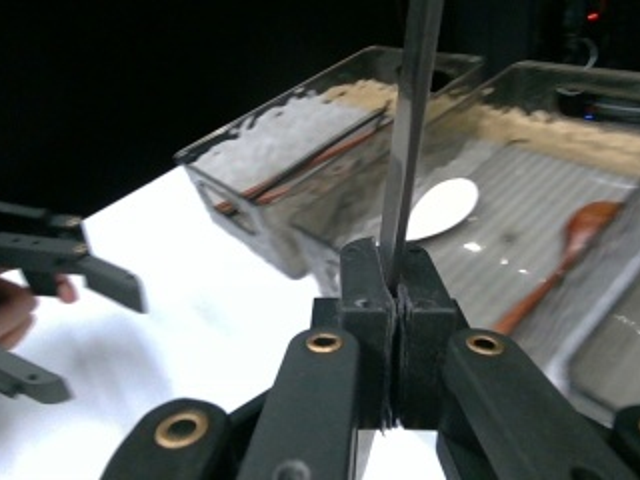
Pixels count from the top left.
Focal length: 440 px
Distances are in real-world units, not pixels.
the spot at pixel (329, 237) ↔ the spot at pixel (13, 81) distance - 567 mm
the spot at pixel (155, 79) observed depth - 774 mm
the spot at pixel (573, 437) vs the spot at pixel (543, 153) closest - The spot at pixel (573, 437)
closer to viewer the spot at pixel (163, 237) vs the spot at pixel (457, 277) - The spot at pixel (457, 277)
